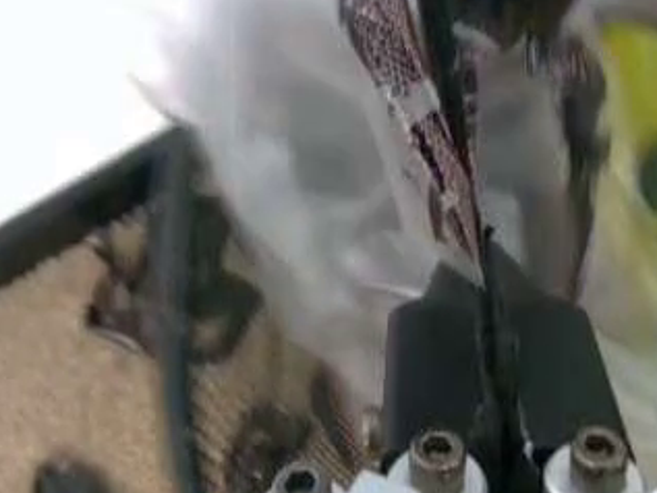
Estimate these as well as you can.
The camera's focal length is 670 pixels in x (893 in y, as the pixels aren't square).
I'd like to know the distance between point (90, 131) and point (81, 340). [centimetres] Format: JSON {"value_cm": 13.2}
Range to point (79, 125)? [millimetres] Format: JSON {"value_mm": 468}
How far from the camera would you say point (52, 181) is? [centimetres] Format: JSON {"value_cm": 49.6}
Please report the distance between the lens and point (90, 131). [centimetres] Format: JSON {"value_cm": 47.6}
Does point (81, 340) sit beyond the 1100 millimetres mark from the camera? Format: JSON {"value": false}
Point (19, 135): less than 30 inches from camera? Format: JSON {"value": true}
